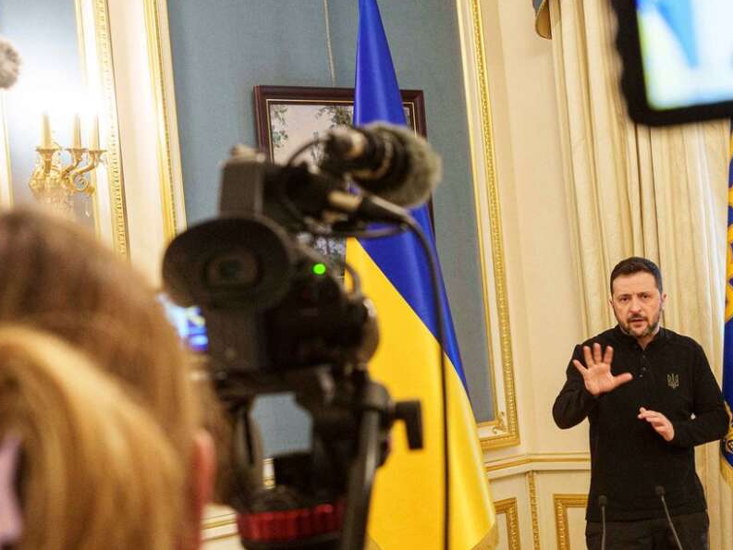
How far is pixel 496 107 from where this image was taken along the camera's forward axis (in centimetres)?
593

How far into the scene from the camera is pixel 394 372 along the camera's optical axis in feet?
15.4

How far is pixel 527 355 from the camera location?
5916 millimetres

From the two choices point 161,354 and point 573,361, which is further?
point 573,361

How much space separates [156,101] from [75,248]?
4117mm

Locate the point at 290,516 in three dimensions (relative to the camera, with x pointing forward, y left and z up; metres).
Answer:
(1.46, 0.08, -0.25)

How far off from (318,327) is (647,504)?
11.0ft

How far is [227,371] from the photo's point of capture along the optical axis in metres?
1.36

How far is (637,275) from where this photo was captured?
458 cm

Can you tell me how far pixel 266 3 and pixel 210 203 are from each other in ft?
2.59

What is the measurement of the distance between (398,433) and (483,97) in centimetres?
194

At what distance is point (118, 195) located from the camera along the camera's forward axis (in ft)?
15.5

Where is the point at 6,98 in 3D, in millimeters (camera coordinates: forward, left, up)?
(4461, 1118, 546)

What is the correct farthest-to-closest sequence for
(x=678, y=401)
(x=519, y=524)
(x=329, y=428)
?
(x=519, y=524), (x=678, y=401), (x=329, y=428)

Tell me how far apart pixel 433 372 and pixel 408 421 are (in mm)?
3154

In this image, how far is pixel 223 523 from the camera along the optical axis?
4758mm

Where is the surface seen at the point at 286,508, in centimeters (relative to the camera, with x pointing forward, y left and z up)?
(146, 8, -24)

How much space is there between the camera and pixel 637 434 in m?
4.54

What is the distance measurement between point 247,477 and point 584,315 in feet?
14.1

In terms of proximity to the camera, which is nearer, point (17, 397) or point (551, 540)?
point (17, 397)

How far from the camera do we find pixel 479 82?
232 inches

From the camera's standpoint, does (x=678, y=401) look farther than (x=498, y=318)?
No

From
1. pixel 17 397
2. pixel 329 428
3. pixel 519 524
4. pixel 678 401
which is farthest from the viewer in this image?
pixel 519 524
